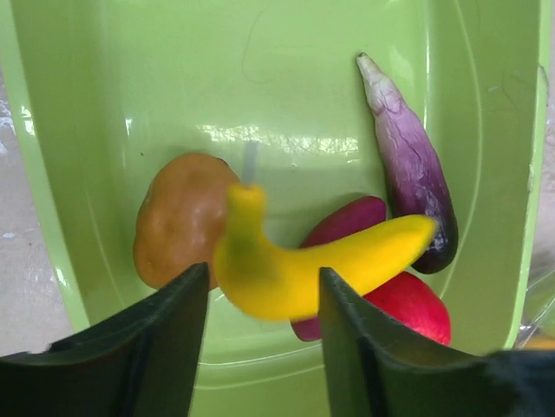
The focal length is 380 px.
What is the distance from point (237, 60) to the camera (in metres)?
0.247

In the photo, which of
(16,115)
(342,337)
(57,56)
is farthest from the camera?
(57,56)

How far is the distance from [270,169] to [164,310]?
0.613 feet

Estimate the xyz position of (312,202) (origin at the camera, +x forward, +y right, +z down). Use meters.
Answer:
(0.286, 0.027, -0.004)

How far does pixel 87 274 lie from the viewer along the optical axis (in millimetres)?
190

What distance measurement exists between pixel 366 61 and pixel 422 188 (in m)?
0.097

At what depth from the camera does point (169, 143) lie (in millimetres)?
249

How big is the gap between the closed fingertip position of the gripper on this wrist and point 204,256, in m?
0.073

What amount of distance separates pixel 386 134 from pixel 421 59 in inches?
2.73

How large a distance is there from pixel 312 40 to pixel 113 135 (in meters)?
0.146

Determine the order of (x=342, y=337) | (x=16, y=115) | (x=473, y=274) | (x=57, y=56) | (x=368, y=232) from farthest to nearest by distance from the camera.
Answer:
(x=473, y=274) > (x=368, y=232) > (x=57, y=56) > (x=16, y=115) > (x=342, y=337)

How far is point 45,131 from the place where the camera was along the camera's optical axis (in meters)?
0.164

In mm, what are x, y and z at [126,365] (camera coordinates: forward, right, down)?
(67, -27, 28)

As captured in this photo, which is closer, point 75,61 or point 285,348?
point 75,61

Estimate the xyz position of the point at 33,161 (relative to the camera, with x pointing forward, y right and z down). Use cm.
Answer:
(16.0, -10.4, -2.0)

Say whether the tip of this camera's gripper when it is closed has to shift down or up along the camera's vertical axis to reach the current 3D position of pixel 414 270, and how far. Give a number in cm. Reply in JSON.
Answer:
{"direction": "down", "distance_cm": 2.7}

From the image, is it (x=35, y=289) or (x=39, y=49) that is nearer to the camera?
(x=39, y=49)

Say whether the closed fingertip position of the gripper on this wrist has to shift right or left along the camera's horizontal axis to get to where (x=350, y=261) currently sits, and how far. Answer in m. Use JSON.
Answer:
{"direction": "right", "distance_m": 0.047}

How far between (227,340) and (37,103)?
212 millimetres

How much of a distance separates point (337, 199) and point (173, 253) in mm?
136

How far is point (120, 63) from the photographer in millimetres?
229

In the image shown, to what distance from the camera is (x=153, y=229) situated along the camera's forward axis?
8.23 inches

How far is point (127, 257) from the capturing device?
238 mm

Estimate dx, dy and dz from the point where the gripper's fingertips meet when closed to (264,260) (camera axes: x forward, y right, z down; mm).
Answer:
(31, -1, 0)

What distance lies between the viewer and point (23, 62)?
0.494 feet

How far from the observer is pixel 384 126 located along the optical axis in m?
0.263
